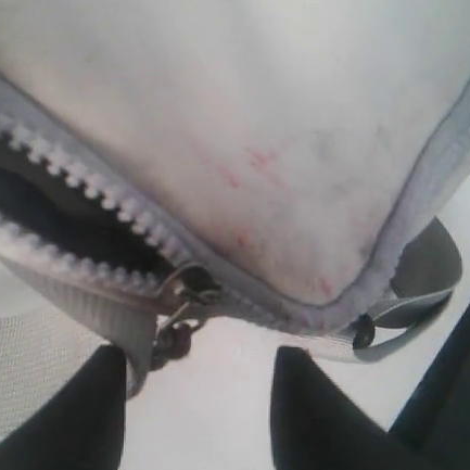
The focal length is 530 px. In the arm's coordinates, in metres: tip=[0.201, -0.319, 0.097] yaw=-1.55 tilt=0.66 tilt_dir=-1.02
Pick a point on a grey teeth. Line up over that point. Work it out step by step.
Grey teeth: at (50, 153)
Spot straight below the gripper: (79, 322)
Offset right in the image ≈ -0.035 m
Offset up in the image ≈ 0.047 m
Image right, in the arm's axes = (cos(yaw), sin(yaw)) = (cos(-1.55), sin(-1.55)) = (0.021, -1.000)
Image up, in the arm's axes = (-sin(yaw), cos(yaw)) = (1.000, 0.021)
Move = offset right × image right + offset up × image up = -0.035 × (0.021, -1.000) + 0.047 × (1.000, 0.021) = (0.046, 0.036) m
Target = tip + move = (0.201, -0.319) + (0.046, 0.036) = (0.247, -0.283) m
Length of the move = √(0.046² + 0.036²) = 0.058 m
Already lined up (within 0.02 m)? 0.058 ≥ 0.02, so no
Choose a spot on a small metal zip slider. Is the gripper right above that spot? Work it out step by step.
Small metal zip slider: at (194, 291)
Spot straight below the gripper: (79, 322)
Offset right in the image ≈ -0.007 m, after correcting for the viewing angle (in raw pixels, the point is right of the landing spot)
Offset up in the image ≈ 0.020 m
Image right, in the arm's axes = (cos(yaw), sin(yaw)) = (cos(-1.55), sin(-1.55)) = (0.021, -1.000)
Image up, in the arm's axes = (-sin(yaw), cos(yaw)) = (1.000, 0.021)
Move = offset right × image right + offset up × image up = -0.007 × (0.021, -1.000) + 0.020 × (1.000, 0.021) = (0.020, 0.007) m
Target = tip + move = (0.201, -0.319) + (0.020, 0.007) = (0.221, -0.312) m
Length of the move = √(0.020² + 0.007²) = 0.021 m
Lined up (within 0.02 m)? 0.021 ≥ 0.02, so no
